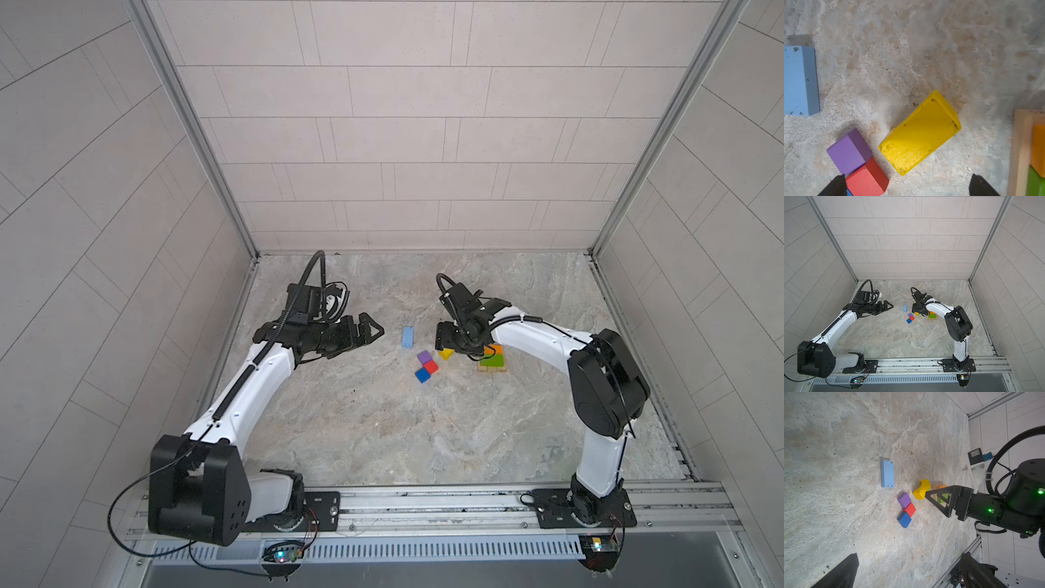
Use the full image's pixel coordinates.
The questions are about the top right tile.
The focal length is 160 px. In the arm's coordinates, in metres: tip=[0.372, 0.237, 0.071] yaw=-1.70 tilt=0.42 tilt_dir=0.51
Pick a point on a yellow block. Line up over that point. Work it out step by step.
Yellow block: at (919, 133)
Where the gripper would land: (915, 160)
Offset right in the image ≈ 0.002 m
Offset up in the image ≈ 0.020 m
Image right, in the arm's axes = (cos(yaw), sin(yaw)) = (cos(-1.70), sin(-1.70)) = (-0.129, -0.992)
Image up, in the arm's axes = (-sin(yaw), cos(yaw)) = (0.992, -0.129)
Move = offset right * image right + offset up * image up = 0.002 * (-0.129, -0.992) + 0.020 * (0.992, -0.129) = (0.020, -0.005) m
Goal = tip + move = (0.372, 0.237) + (0.020, -0.005) = (0.392, 0.232) m
Distance to move = sqrt(0.020^2 + (-0.005)^2) = 0.021 m
Lined up to begin with (within 0.02 m)? 0.021 >= 0.02, so no
